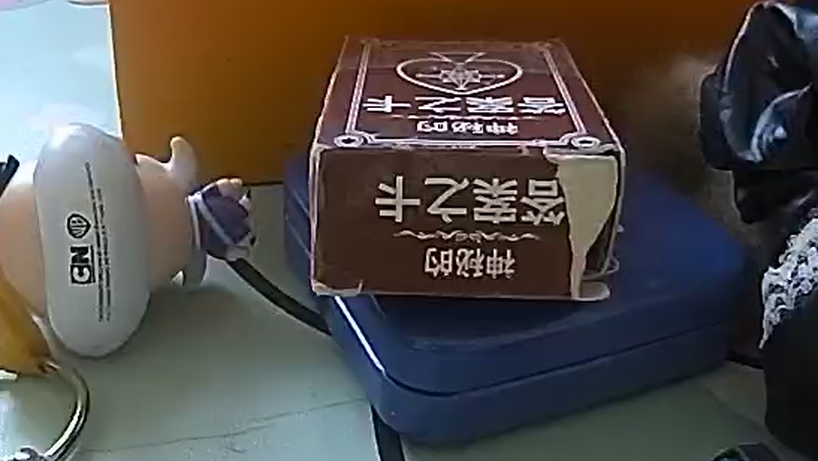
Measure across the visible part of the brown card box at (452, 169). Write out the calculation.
Actual size ≈ 4.4 cm
Endpoints: (308, 167), (625, 173)
Apparent size = √((625 - 308)² + (173 - 167)²) = 317 px
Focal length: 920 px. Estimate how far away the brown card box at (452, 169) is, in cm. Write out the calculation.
Distance from the camera = focal length × actual size / apparent size = 920 × 4.4 / 317 = 12.8 cm
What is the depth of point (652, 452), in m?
0.130
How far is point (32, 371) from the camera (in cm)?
14.4
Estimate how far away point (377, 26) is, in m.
0.185
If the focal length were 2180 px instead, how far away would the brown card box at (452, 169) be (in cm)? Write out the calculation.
Distance from the camera = focal length × actual size / apparent size = 2180 × 4.4 / 317 = 30.3 cm
